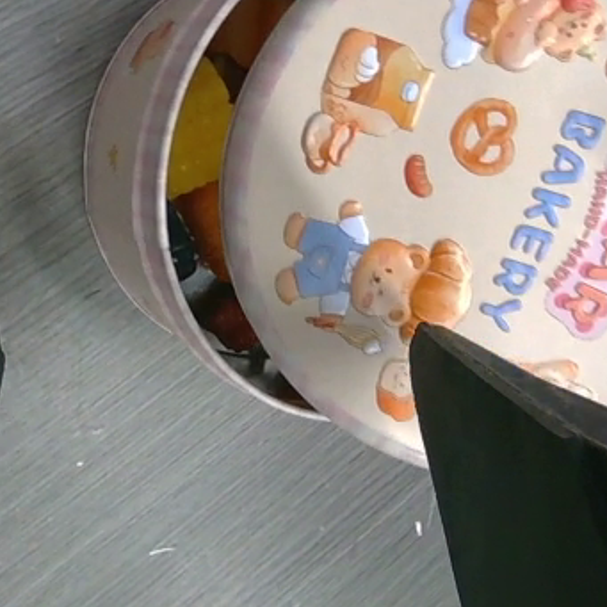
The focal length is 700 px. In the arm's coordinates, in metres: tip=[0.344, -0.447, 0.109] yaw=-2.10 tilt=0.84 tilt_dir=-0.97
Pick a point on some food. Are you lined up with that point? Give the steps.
Food: pixel (417, 180)
Spot straight below the gripper: (155, 306)
Gap right in the image ≈ 0.044 m
Gap up in the image ≈ 0.032 m
Image right, in the arm's axes = (cos(yaw), sin(yaw)) = (cos(-2.10), sin(-2.10)) = (-0.505, -0.863)
Image up, in the arm's axes = (-sin(yaw), cos(yaw)) = (0.863, -0.505)
Move = gap right * image right + gap up * image up = 0.044 * (-0.505, -0.863) + 0.032 * (0.863, -0.505) = (0.005, -0.054) m
Target = tip + move = (0.344, -0.447) + (0.005, -0.054) = (0.349, -0.501) m
Distance to move = sqrt(0.005^2 + (-0.054)^2) = 0.054 m
Lined up (within 0.02 m)? 0.054 >= 0.02, so no
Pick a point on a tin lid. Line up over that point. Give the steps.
Tin lid: pixel (481, 136)
Spot straight below the gripper: (155, 306)
Gap right in the image ≈ 0.054 m
Gap up in the image ≈ 0.042 m
Image right, in the arm's axes = (cos(yaw), sin(yaw)) = (cos(-2.10), sin(-2.10)) = (-0.505, -0.863)
Image up, in the arm's axes = (-sin(yaw), cos(yaw)) = (0.863, -0.505)
Move = gap right * image right + gap up * image up = 0.054 * (-0.505, -0.863) + 0.042 * (0.863, -0.505) = (0.009, -0.068) m
Target = tip + move = (0.344, -0.447) + (0.009, -0.068) = (0.353, -0.515) m
Distance to move = sqrt(0.009^2 + (-0.068)^2) = 0.069 m
Lined up already (within 0.02 m)? 0.069 >= 0.02, so no
